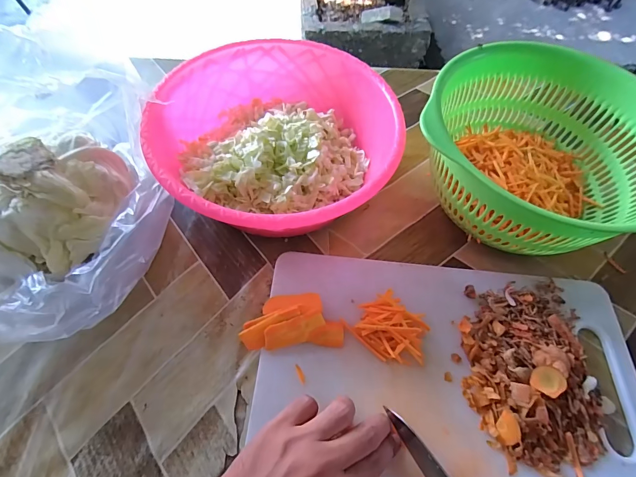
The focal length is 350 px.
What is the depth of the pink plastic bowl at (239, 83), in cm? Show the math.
Edges: (139, 137), (406, 137)
Real size ≈ 28.4 cm
Size in pixels = 406 - 139 = 267 px
Distance from the camera = focal length * real size / size in pixels = 350 * 28.4 / 267 = 37.2 cm
